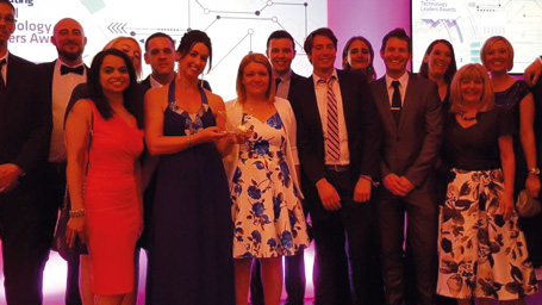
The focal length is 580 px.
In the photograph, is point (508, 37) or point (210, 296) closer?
point (210, 296)

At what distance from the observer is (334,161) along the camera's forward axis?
146 inches

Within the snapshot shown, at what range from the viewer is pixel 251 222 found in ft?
11.3

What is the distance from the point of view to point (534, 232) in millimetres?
3977

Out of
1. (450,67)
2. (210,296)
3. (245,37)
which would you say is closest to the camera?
(210,296)

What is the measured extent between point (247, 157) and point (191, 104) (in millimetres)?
457

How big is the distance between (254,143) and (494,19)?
3.41 meters

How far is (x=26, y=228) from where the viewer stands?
357 cm

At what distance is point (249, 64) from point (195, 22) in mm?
1972

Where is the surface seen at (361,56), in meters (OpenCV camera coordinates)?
(0.67, -0.71, 4.26)

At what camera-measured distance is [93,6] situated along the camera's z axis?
5097 millimetres

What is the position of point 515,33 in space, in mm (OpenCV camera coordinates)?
(2474, -1200, 5639)

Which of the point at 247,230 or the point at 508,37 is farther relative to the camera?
the point at 508,37

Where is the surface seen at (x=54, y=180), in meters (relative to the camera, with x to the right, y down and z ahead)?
(-1.33, 0.17, 3.76)

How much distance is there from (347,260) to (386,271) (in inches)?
16.6

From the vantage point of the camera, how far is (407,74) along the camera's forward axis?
3.77 m

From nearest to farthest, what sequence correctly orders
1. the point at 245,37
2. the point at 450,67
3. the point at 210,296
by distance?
the point at 210,296 → the point at 450,67 → the point at 245,37

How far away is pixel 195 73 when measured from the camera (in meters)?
3.31

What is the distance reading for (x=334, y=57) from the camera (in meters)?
3.76

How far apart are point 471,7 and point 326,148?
2.84 metres

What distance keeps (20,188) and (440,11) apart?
3.99 m

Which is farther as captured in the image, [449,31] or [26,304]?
[449,31]

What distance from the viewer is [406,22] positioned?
5.51 meters
